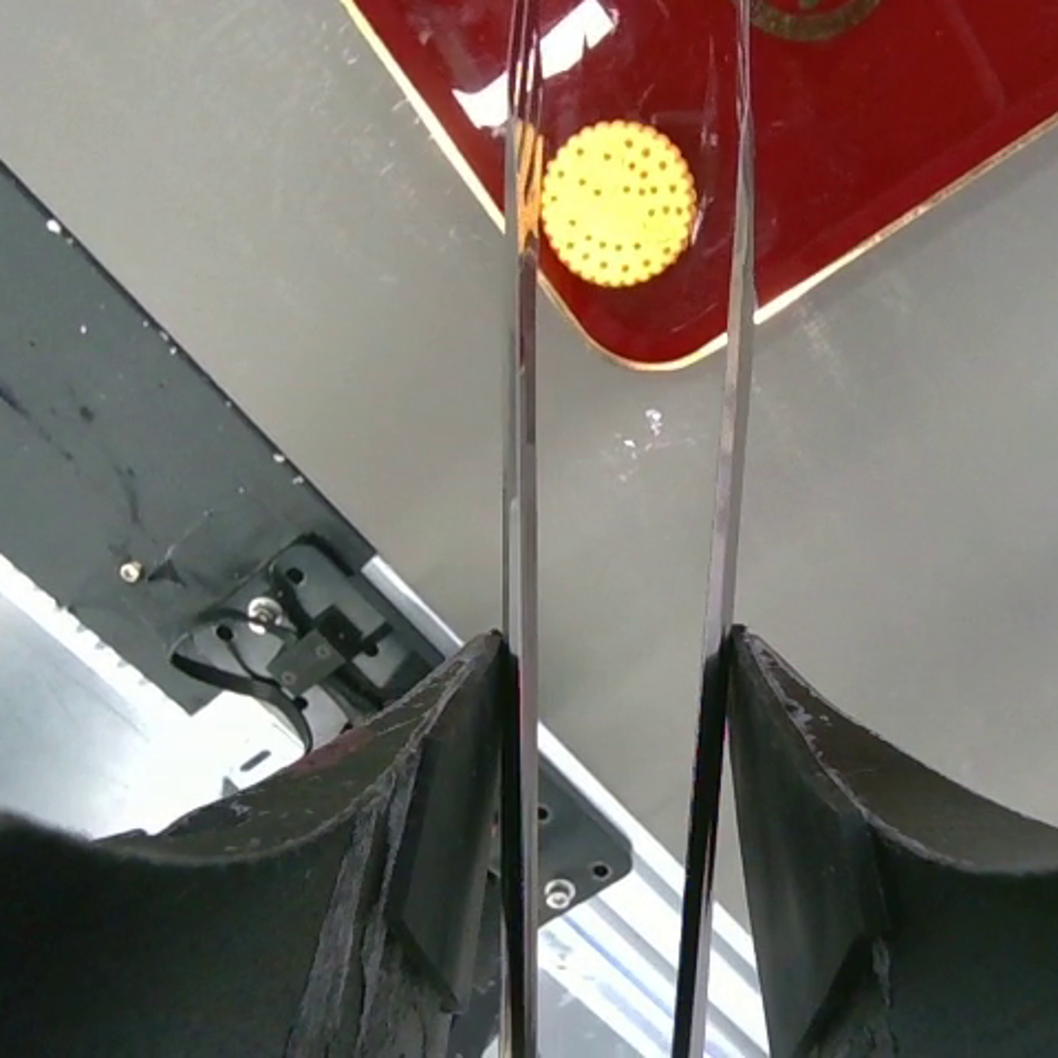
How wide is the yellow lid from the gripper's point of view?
5 cm

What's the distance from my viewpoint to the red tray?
26 cm

